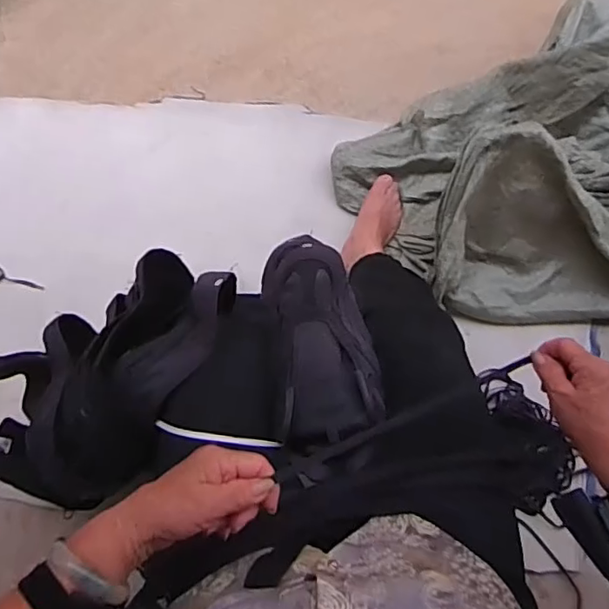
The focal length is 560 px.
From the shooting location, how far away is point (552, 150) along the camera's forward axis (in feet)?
2.806

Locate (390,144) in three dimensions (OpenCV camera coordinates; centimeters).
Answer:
(16.3, -30.3, 106.0)

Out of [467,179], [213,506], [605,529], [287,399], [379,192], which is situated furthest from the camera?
[379,192]

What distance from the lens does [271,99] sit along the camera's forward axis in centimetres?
114.6

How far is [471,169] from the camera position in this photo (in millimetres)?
874

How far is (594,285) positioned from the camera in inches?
38.00

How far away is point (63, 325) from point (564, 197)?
2.486 feet

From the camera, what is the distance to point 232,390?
1.957ft

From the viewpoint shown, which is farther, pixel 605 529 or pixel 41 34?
pixel 41 34

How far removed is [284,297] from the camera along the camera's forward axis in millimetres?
611

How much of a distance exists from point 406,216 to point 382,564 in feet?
2.332

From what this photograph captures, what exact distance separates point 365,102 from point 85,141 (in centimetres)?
56.3

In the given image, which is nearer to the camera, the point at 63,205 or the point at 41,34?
the point at 63,205

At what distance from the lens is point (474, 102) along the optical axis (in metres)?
1.026

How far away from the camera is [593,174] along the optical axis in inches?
36.80

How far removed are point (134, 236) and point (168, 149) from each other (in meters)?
0.187

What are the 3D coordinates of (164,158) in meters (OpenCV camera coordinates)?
(-0.276, -0.288, 1.104)

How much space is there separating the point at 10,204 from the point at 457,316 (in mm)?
876

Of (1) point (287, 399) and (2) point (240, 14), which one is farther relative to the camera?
(2) point (240, 14)

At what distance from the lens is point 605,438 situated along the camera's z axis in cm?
46.9

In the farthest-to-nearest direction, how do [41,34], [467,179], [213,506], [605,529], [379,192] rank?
[41,34]
[379,192]
[467,179]
[605,529]
[213,506]

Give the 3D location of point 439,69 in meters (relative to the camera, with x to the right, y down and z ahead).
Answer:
(0.273, -0.474, 1.124)
